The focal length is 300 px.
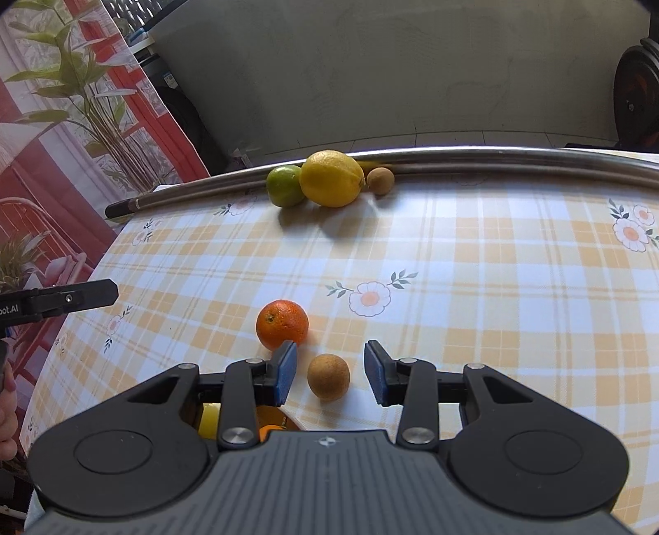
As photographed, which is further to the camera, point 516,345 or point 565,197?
point 565,197

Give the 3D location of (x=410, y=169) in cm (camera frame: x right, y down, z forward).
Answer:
(8.4, -10.2, 28.8)

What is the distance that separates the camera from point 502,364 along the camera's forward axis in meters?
0.16

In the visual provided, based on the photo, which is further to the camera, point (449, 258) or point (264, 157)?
point (264, 157)

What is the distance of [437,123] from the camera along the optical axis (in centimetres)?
117.1

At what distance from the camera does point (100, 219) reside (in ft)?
2.34

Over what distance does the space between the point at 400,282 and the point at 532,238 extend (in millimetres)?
115

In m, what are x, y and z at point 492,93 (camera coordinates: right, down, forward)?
(0.665, -0.719, 0.954)

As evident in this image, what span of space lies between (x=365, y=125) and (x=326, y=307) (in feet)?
4.22

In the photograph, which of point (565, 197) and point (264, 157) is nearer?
point (565, 197)

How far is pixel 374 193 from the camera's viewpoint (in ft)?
0.96

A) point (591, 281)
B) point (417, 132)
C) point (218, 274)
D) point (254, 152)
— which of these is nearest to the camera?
point (591, 281)

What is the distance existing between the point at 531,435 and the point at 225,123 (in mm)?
1765

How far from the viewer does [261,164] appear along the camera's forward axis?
4.955 ft

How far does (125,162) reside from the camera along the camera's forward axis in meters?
0.73

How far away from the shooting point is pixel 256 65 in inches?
45.80

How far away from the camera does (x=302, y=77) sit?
3.865 feet

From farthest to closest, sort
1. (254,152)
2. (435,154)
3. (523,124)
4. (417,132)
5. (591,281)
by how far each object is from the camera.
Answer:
(254,152) > (417,132) > (523,124) > (435,154) > (591,281)

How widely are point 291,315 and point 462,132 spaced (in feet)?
4.25

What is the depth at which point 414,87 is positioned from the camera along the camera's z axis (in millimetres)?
1069

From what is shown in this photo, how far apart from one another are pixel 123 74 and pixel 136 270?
73.3cm

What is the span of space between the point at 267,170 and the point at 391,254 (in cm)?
20.4

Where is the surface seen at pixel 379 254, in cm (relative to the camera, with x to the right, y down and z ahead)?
(4.3, -1.4, 24.9)
